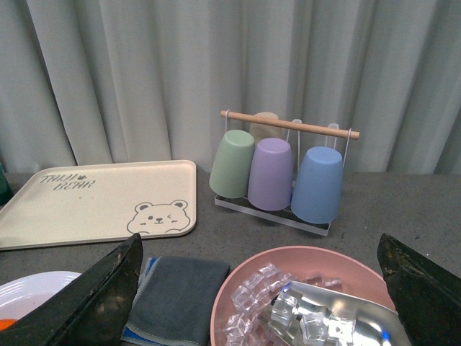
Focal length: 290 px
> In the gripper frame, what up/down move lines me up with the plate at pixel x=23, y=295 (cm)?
down by 26.7
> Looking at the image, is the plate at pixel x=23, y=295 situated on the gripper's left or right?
left
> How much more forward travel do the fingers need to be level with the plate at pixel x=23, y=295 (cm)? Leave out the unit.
17.9
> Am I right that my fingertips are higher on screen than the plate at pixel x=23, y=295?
yes
